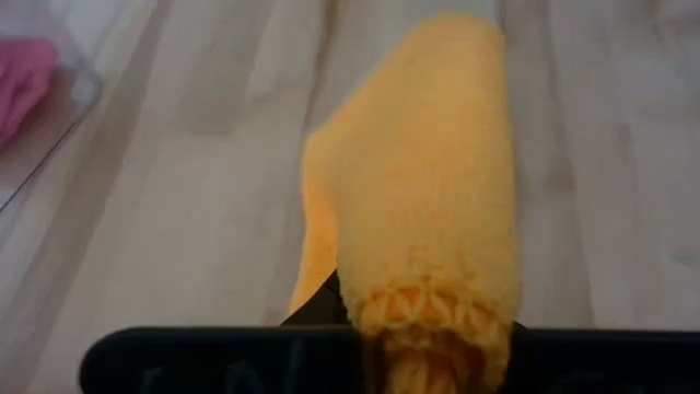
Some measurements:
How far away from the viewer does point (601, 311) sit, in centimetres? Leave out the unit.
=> 20
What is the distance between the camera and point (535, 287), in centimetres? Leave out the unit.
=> 20
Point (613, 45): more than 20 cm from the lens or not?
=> Yes.
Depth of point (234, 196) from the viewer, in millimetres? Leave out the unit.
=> 216
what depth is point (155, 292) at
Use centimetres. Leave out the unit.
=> 19
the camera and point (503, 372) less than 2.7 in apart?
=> Yes.
